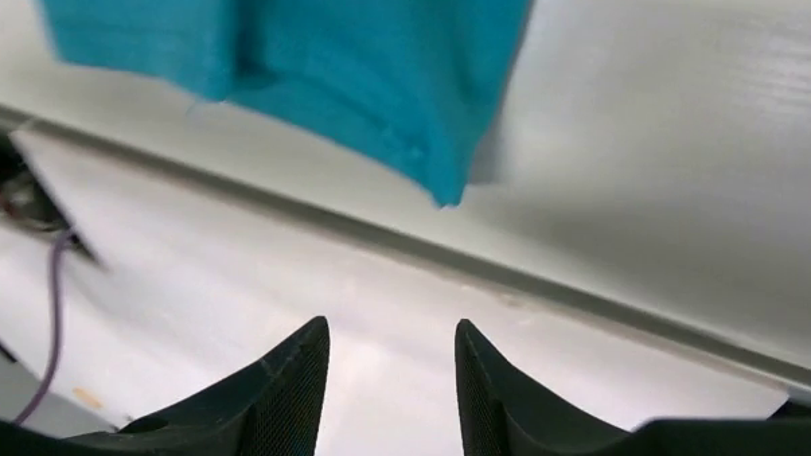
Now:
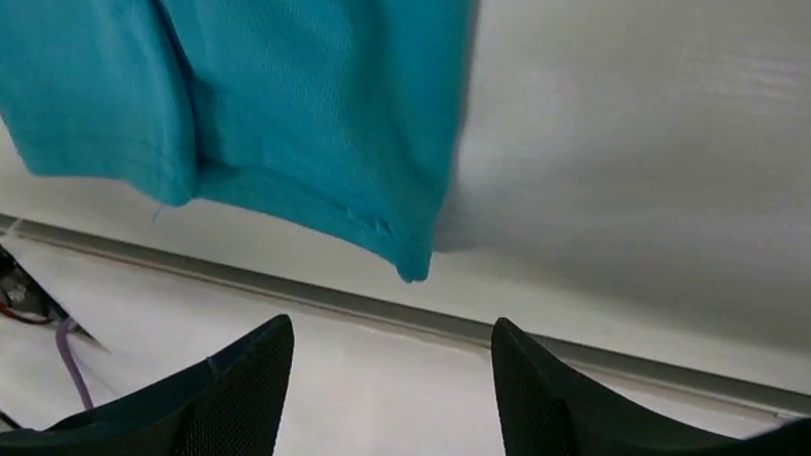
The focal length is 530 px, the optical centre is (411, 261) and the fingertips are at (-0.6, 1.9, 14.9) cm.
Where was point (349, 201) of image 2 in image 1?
[390, 118]
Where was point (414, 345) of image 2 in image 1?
[426, 279]
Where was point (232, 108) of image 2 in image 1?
[282, 6]
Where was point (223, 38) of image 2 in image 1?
out of view
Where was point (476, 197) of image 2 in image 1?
[516, 131]
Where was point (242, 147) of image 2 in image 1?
[287, 50]
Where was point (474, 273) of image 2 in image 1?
[494, 211]
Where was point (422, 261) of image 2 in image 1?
[457, 187]
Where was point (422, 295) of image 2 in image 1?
[443, 228]
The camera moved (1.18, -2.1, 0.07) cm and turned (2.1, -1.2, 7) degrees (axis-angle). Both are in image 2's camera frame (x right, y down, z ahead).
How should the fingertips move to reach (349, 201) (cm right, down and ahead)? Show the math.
Match in image 1: (390, 118)
Lens distortion: small
Without the rotation = (390, 118) rotated by (-2.1, 1.2, -7) degrees = (385, 142)
Shift in y = 142 - 201 = -59 px
Pixels from centre = 142 - 261 = -119 px
Depth = (focal length * move down - pixels from centre * move ahead) / shift = (530 * (-2.1) - (-119) * 0.07) / (-59) = (-1113 - (-8.33)) / (-59) = -1104.67 / (-59) = 18.7 cm
Right of the camera = (x - centre x) * depth / focal length = (349 - 411) * 18.7 / 530 = -2.2 cm
Down from the camera = (y - centre y) * depth / focal length = (201 - 261) * 18.7 / 530 = -2.1 cm
Offset = (right, down, depth) - fingertips = (-2.2, -2.1, 18.7) - (-0.6, 1.9, 14.9) = (-1.6, -4.0, 3.8) cm
If I closed now, would that point be between the fingertips? no
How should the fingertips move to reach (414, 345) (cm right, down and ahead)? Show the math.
Match in image 1: (426, 279)
Lens distortion: small
Without the rotation = (426, 279) rotated by (-2.1, 1.2, -7) degrees = (440, 296)
Shift in y = 296 - 345 = -49 px
Pixels from centre = 296 - 261 = 35 px
Depth = (focal length * move down - pixels from centre * move ahead) / shift = (530 * (-2.1) - 35 * 0.07) / (-49) = (-1113 - 2.45) / (-49) = -1115.45 / (-49) = 22.8 cm
Right of the camera = (x - centre x) * depth / focal length = (414 - 411) * 22.8 / 530 = 0.1 cm
Down from the camera = (y - centre y) * depth / focal length = (345 - 261) * 22.8 / 530 = 3.6 cm
Offset = (right, down, depth) - fingertips = (0.1, 3.6, 22.8) - (-0.6, 1.9, 14.9) = (0.7, 1.7, 7.9) cm
If I closed now, would that point be between the fingertips? no
